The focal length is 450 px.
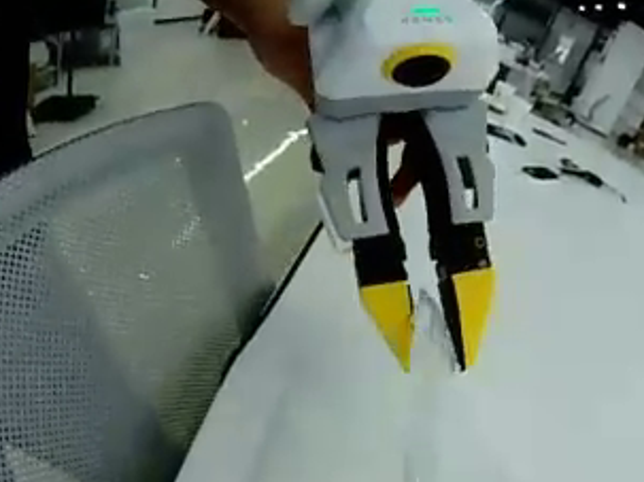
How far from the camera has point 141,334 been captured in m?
0.27

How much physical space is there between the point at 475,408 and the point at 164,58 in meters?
4.50

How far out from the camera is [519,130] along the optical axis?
1.18 metres

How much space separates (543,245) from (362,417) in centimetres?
43.2

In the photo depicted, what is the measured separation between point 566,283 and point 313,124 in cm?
45.1

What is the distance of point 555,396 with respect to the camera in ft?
1.12

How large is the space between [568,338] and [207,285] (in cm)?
36.5

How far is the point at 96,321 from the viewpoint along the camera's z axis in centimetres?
24.4

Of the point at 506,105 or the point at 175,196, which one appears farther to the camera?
the point at 506,105

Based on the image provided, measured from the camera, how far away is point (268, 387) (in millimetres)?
295

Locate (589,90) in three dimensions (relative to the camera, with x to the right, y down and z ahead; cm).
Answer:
(342.0, -228.4, 510.7)

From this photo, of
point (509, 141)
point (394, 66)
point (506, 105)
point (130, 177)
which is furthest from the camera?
point (506, 105)

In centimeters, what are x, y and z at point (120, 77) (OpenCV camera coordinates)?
(-171.6, -144.4, 333.9)

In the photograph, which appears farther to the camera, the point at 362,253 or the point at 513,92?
the point at 513,92

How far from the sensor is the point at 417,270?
17.74 inches

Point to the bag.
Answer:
(419, 461)

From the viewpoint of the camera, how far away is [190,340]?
0.31 m

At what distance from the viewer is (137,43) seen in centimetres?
431.2
